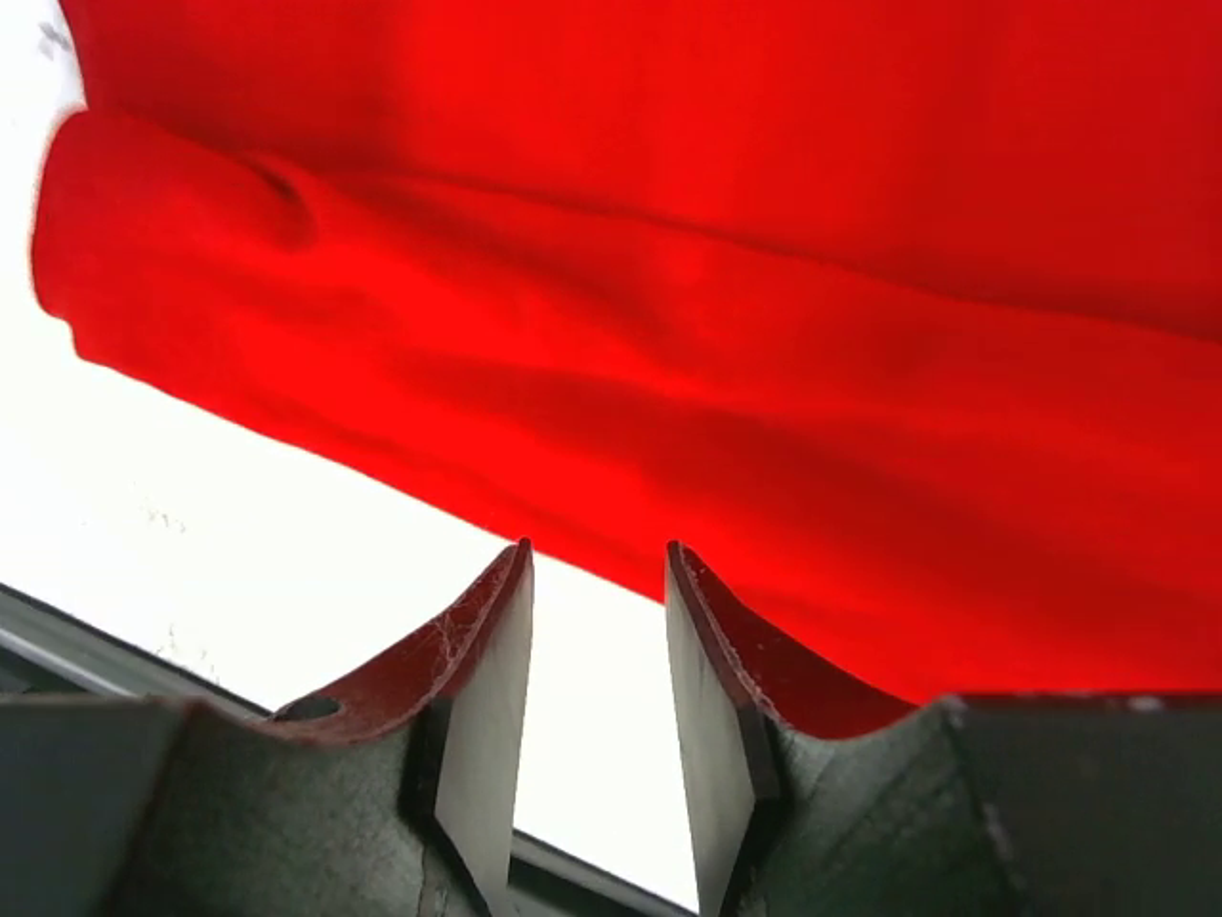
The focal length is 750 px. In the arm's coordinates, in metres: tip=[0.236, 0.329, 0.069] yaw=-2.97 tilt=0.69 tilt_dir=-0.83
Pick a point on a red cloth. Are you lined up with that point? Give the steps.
Red cloth: at (829, 295)
Where the gripper would land, going straight down: (670, 496)
Gap right in the image ≈ 0.035 m
Gap up in the image ≈ 0.050 m
Image right, in the arm's axes = (cos(yaw), sin(yaw)) = (cos(-2.97), sin(-2.97)) = (-0.985, -0.171)
Image up, in the arm's axes = (-sin(yaw), cos(yaw)) = (0.171, -0.985)
Move = gap right * image right + gap up * image up = 0.035 * (-0.985, -0.171) + 0.050 * (0.171, -0.985) = (-0.026, -0.055) m
Goal = tip + move = (0.236, 0.329) + (-0.026, -0.055) = (0.210, 0.274) m
Distance to move = sqrt((-0.026)^2 + (-0.055)^2) = 0.061 m
Lined up (within 0.02 m)? 0.061 >= 0.02, so no
